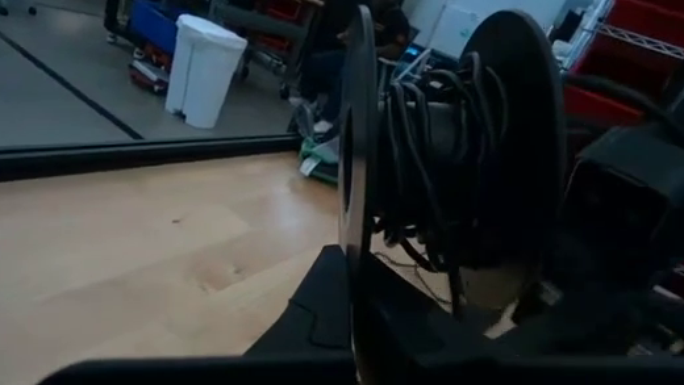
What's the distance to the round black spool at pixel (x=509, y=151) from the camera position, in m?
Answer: The round black spool at pixel (x=509, y=151) has a depth from the camera of 0.107 meters.
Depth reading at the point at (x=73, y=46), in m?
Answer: The point at (x=73, y=46) is at a depth of 3.342 meters.
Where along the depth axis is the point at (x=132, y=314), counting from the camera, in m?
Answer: Looking through the camera, the point at (x=132, y=314) is about 0.236 meters away.
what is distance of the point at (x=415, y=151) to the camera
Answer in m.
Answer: The range from the camera to the point at (x=415, y=151) is 0.106 meters.
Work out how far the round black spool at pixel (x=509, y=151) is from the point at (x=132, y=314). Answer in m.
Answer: Between the round black spool at pixel (x=509, y=151) and the point at (x=132, y=314), the distance is 0.222 meters.
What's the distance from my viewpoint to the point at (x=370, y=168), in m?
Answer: The distance from the camera to the point at (x=370, y=168) is 0.090 meters.
